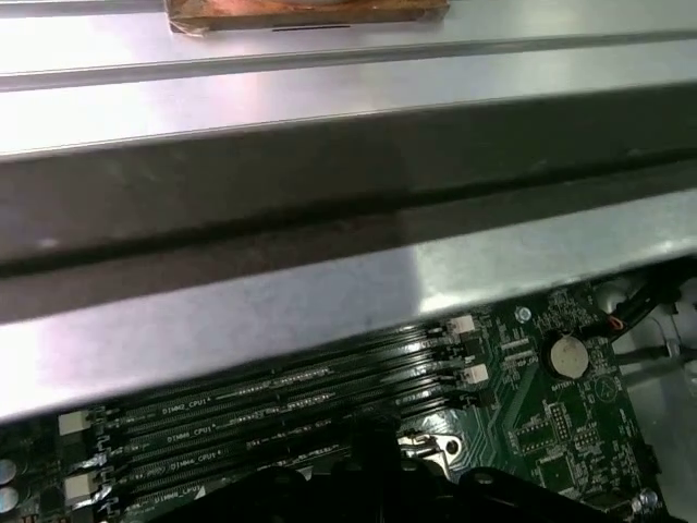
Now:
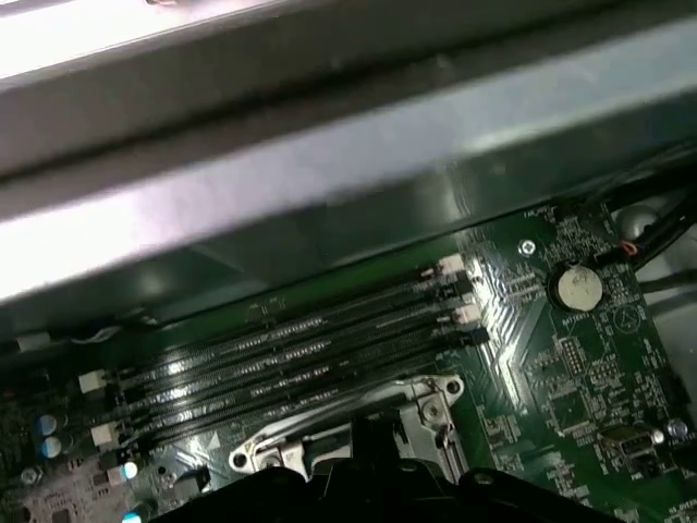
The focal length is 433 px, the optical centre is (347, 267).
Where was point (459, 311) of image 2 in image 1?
[467, 370]
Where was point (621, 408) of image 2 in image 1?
[601, 475]
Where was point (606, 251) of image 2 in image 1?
[589, 323]
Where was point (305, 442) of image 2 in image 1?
hidden
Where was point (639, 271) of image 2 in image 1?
[612, 345]
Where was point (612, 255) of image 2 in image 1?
[595, 328]
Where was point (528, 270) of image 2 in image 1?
[523, 336]
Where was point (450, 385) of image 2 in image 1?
[449, 445]
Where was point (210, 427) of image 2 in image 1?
[198, 482]
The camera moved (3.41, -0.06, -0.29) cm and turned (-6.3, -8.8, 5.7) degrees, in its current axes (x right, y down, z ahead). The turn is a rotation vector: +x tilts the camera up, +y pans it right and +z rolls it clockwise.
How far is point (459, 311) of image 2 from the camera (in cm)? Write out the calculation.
In image 1: (467, 370)
Lens distortion: small
With the camera's turn undone = (467, 370) rotated by (6.3, 8.8, -5.7) degrees = (547, 309)
Disparity in x = 547 - 459 = 88 px
Pixels from centre = 547 - 347 = 200 px
Depth = (focal length · move right - pixels from centre · move ahead) / disparity = (433 · 3.41 - 200 · (-0.29)) / 88 = (1476.53 - (-58)) / 88 = 1534.53 / 88 = 17.4 cm
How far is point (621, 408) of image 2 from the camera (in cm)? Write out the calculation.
In image 1: (601, 475)
Lens distortion: small
With the camera's turn undone = (601, 475) rotated by (6.3, 8.8, -5.7) degrees = (705, 408)
Disparity in x = 705 - 621 = 84 px
Pixels from centre = 705 - 347 = 358 px
Depth = (focal length · move right - pixels from centre · move ahead) / disparity = (433 · 3.41 - 358 · (-0.29)) / 84 = (1476.53 - (-103.82)) / 84 = 1580.35 / 84 = 18.8 cm
